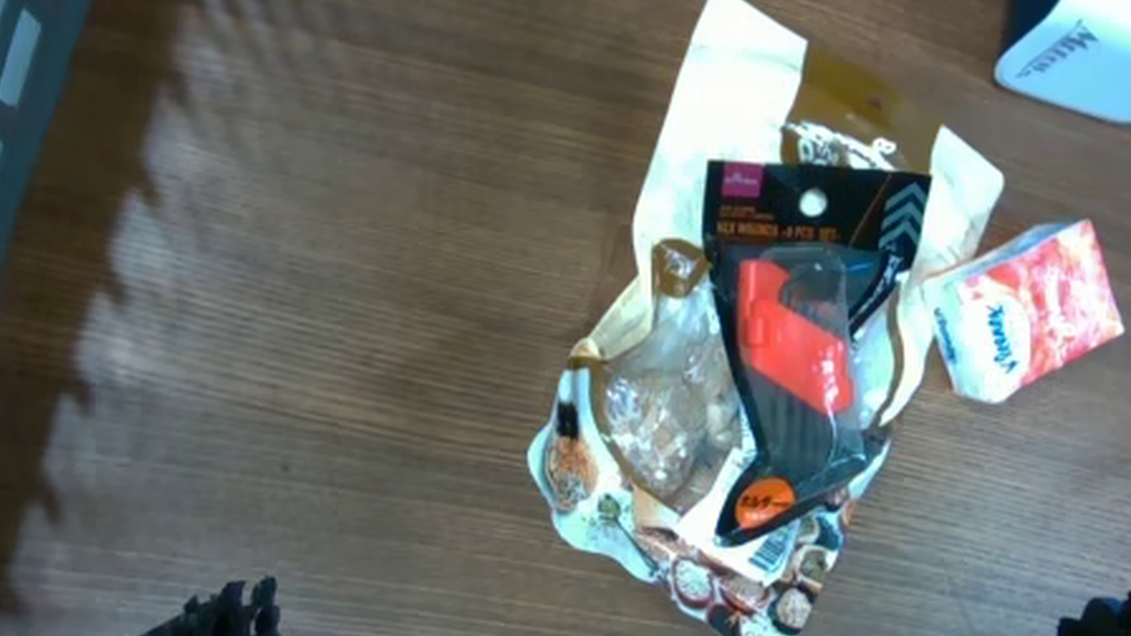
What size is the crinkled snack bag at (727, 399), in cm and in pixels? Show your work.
Real size ≈ 21.3 cm
Edges: (653, 580), (863, 72)
Size in the image = √((863 − 653)² + (580 − 72)²) = 550 px
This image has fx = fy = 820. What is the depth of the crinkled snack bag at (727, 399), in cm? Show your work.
Distance = focal length × real size / size in the image = 820 × 21.3 / 550 = 31.8 cm
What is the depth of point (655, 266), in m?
0.311
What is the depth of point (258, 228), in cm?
29.1
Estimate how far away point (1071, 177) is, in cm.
37.2
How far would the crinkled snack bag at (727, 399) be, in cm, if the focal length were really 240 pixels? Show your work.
Distance = focal length × real size / size in the image = 240 × 21.3 / 550 = 9.3 cm
